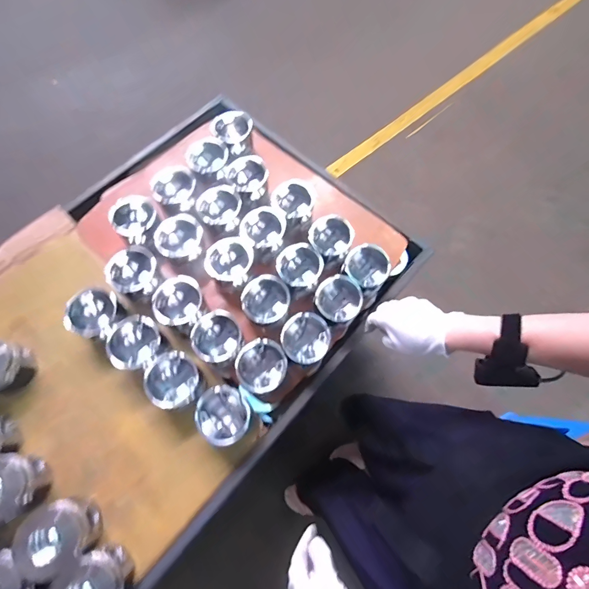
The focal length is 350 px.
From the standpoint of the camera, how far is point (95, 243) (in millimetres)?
829

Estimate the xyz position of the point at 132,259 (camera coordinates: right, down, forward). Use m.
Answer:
(-0.340, -0.074, 0.737)

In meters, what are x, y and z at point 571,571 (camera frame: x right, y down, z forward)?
(0.155, 0.155, 0.197)

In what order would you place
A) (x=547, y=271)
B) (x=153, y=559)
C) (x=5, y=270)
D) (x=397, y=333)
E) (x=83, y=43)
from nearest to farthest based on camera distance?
1. (x=397, y=333)
2. (x=153, y=559)
3. (x=5, y=270)
4. (x=547, y=271)
5. (x=83, y=43)

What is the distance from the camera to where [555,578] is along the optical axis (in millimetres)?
201

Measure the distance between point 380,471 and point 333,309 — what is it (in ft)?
1.054

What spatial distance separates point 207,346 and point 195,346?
0.040 metres

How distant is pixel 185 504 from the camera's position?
2.196ft

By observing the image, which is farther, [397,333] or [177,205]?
[177,205]

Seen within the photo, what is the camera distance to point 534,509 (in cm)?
23.9

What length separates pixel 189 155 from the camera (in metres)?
0.829

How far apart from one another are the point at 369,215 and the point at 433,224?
36.89 inches

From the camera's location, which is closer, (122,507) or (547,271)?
(122,507)

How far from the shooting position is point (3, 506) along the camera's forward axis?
575 millimetres

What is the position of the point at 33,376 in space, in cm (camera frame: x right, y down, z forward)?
(-51.5, 16.1, 69.6)

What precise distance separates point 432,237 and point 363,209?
0.823 m

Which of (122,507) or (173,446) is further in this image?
(173,446)

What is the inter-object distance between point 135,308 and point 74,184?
193.6 centimetres

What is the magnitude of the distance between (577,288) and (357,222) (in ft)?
3.338

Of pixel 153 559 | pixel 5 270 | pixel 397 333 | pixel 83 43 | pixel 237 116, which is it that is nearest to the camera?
pixel 397 333

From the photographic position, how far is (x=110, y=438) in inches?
26.82

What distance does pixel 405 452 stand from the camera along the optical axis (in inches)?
20.88

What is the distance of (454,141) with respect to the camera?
6.583ft
